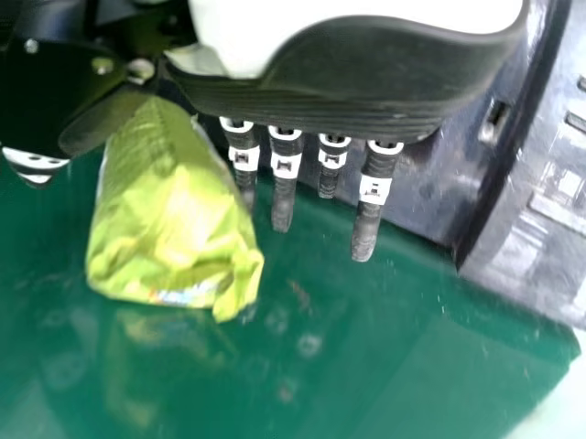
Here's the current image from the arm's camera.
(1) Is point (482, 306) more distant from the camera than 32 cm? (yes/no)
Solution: No
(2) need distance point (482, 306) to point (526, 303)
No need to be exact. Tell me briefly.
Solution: Around 3 cm, point to point.
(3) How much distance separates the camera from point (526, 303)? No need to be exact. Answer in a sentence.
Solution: That's 18 cm.
